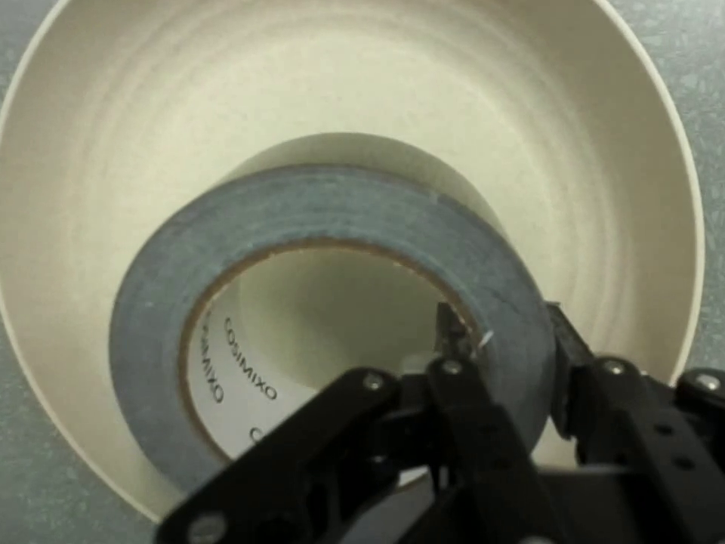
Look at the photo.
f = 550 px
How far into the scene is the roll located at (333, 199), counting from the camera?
13.5 cm.

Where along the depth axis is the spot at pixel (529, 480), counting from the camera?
8.3 cm.

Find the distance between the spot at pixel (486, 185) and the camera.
20.9 cm.

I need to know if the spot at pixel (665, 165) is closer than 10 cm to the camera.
Nope.

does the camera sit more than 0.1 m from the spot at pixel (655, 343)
Yep.

